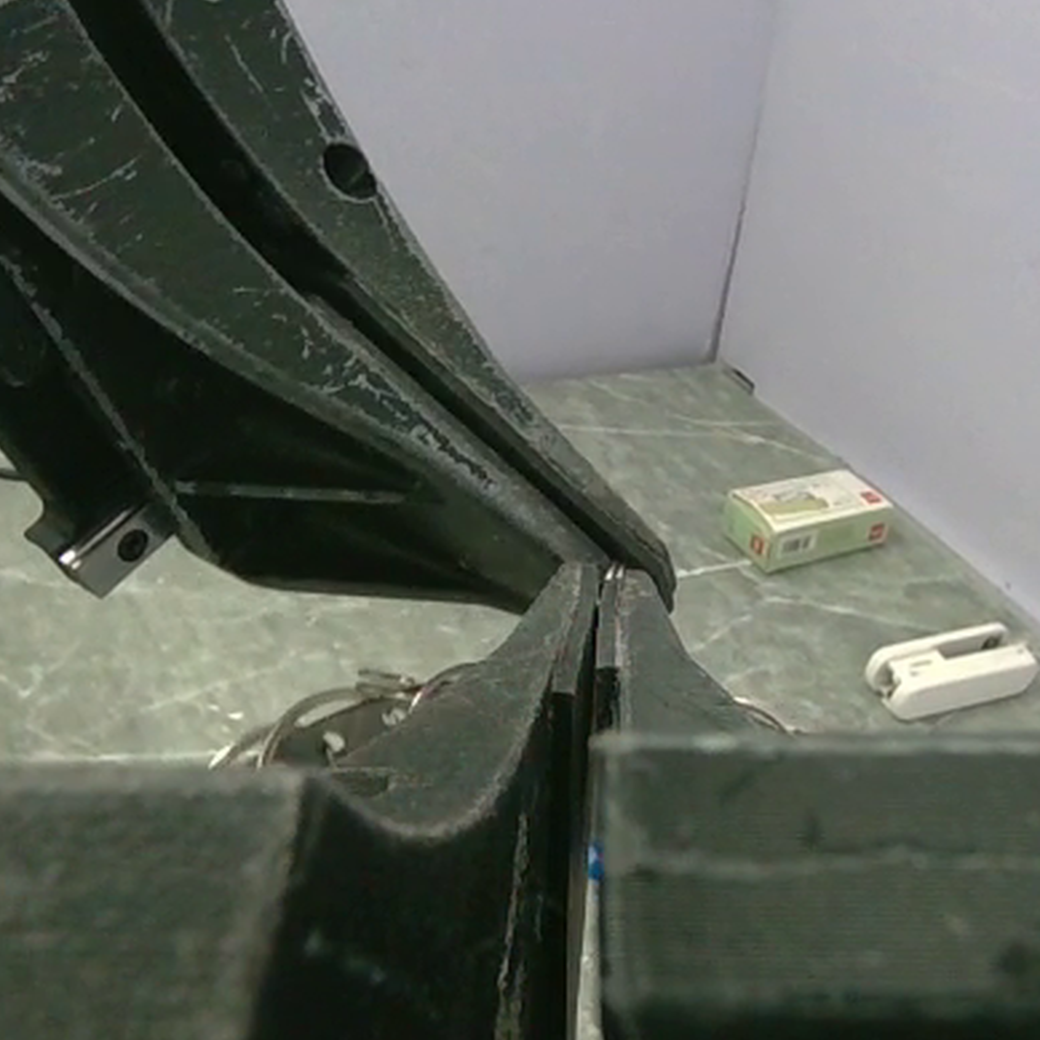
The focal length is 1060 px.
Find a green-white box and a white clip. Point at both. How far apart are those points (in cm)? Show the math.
Green-white box: at (806, 520), depth ≈ 72.0 cm
White clip: at (937, 675), depth ≈ 61.1 cm
Offset across the image ≈ 10.3 cm
Depth offset = 72.0 − 61.1 = 10.9 cm
Straight-line distance = √(offset across the image² + depth offset²) = √(10.3² + 10.9²) = 15.0 cm
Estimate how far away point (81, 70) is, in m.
0.132
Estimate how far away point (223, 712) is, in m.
0.540
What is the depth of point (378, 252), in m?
0.159
